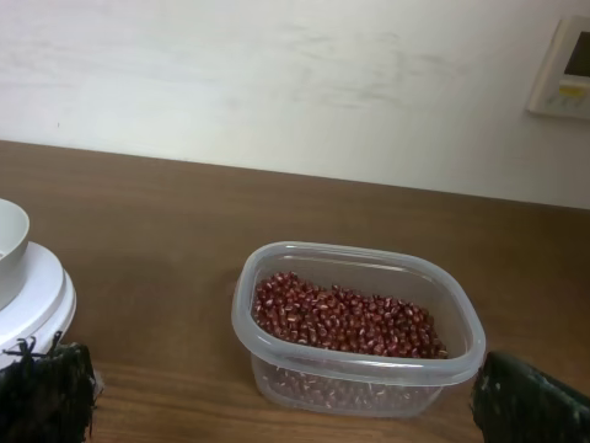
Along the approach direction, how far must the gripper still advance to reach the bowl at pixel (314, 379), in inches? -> 4.3 inches or so.
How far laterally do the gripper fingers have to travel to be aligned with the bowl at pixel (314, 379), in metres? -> Roughly 0.014 metres to the right.
